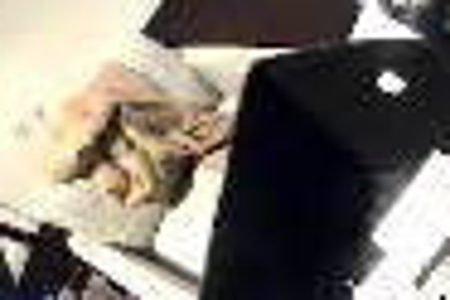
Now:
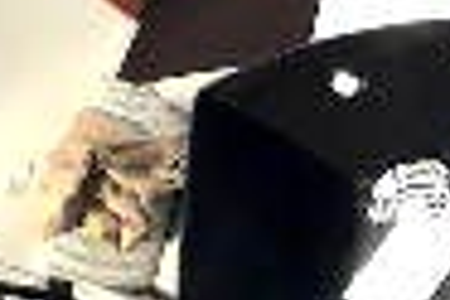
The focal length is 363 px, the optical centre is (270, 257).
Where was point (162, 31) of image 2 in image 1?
out of view
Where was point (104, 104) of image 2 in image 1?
[127, 60]
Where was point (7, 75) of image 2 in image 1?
[32, 16]
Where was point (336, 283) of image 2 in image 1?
[342, 267]
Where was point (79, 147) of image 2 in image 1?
[99, 99]
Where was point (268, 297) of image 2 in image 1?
[282, 269]
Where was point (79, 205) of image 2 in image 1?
[90, 157]
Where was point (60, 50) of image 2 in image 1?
[89, 1]
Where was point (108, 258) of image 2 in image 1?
[111, 214]
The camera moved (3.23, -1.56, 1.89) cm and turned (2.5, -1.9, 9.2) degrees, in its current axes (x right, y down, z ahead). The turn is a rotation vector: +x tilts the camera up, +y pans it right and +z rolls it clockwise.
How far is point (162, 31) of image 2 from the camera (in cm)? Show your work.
In image 1: out of view, so can't triangulate
Depth: about 223.8 cm
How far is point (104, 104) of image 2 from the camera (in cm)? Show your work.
In image 1: (127, 60)
Lens distortion: too large to triangulate
Depth: about 101.1 cm
